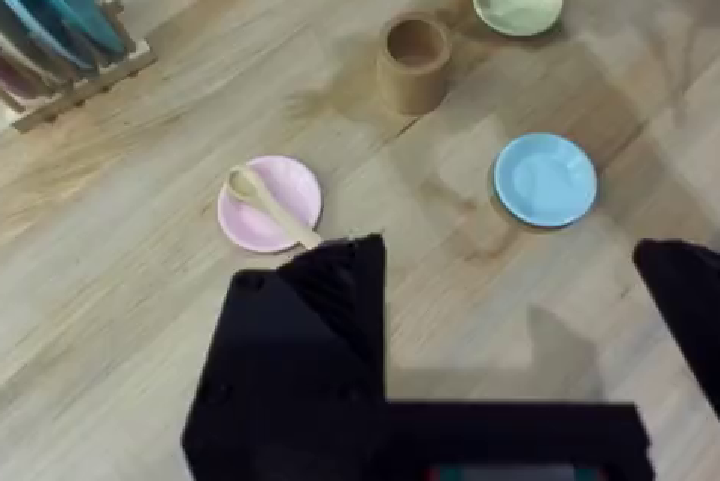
The real width of the tan container seen at <416, 43> is roughly 5.2 cm.
The z-distance from the camera to the light blue plate seen at <544, 167> is 44.0 cm.
The camera sees the tan container seen at <416, 43> at a depth of 43.9 cm.
The maximum extent of the tan container seen at <416, 43> is roughly 7.8 cm.
The light blue plate seen at <544, 167> is approximately 7.9 cm in width.
